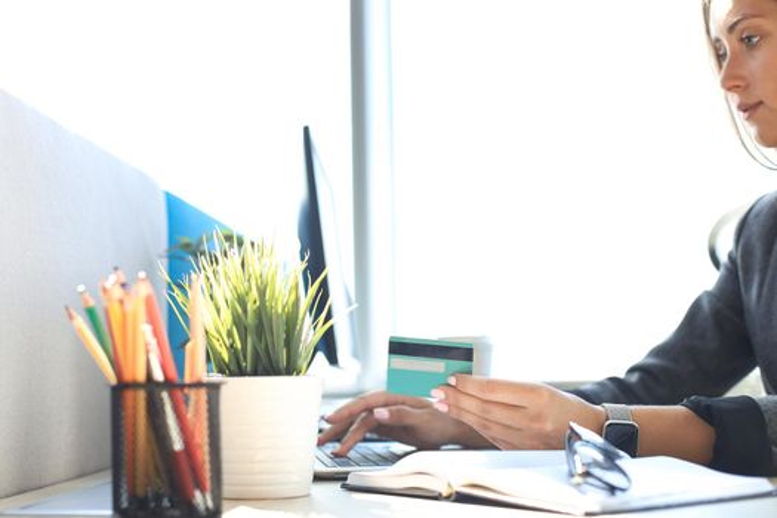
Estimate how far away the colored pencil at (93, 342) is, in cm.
125.9
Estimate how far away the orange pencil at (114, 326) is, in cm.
121.9
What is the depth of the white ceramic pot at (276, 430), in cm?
151.6
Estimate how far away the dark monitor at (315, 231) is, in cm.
242.1
